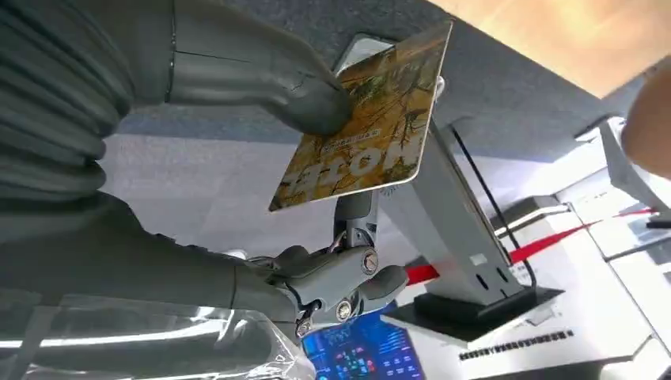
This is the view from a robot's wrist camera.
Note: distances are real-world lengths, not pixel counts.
Query: Now find how far the spot at (639, 51) is from the spot at (441, 147). Roughly is fine. Reply in plain English.
Result: approx 1064 mm
Query: What distance is the spot at (441, 147) from the camera at? Roughly is fine. Reply in plain English.
Result: I'd estimate 1492 mm.
Query: How far into the scene is the spot at (652, 35), counting from the camera? Roughly is fine. Reply in plain English.
Result: That's 407 mm.
Query: Depth to the spot at (639, 51), please. Roughly is fine. Reply in plain English.
Result: Somewhere near 431 mm.
